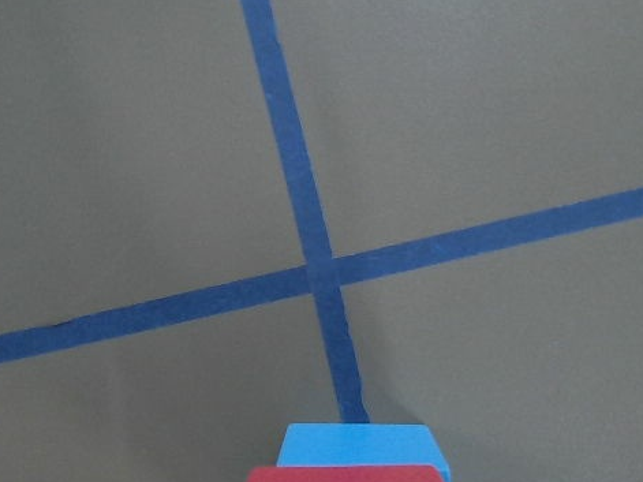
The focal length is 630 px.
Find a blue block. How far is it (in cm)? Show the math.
Position in the image: (387, 447)
Endpoints: (286, 437), (444, 457)
Size in the image = √((444 - 286)² + (457 - 437)²) = 159 px
True size ≈ 5.2 cm
Distance from the camera = focal length · true size / size in the image = 630 · 5.2 / 159 = 20.6 cm
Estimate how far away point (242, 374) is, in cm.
22.6
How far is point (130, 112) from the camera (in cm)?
22.4
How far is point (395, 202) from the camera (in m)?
0.22
